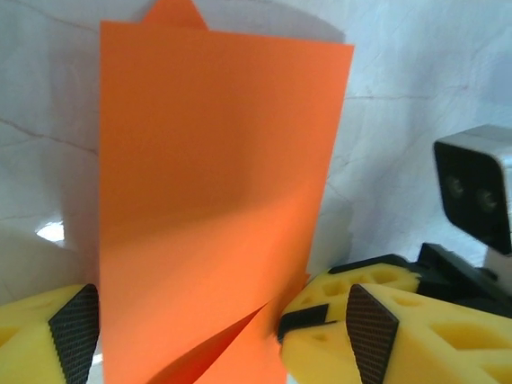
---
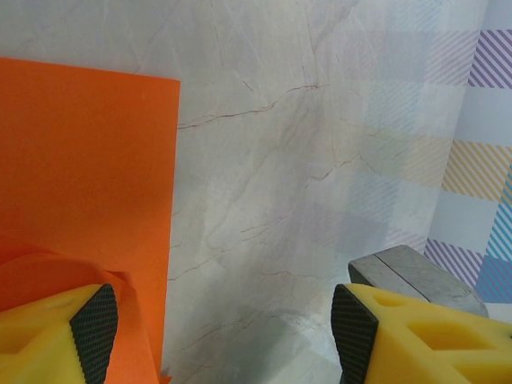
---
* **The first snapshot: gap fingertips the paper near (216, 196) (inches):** 1.2
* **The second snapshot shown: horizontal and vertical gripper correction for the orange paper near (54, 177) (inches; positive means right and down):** (-1.5, -1.4)
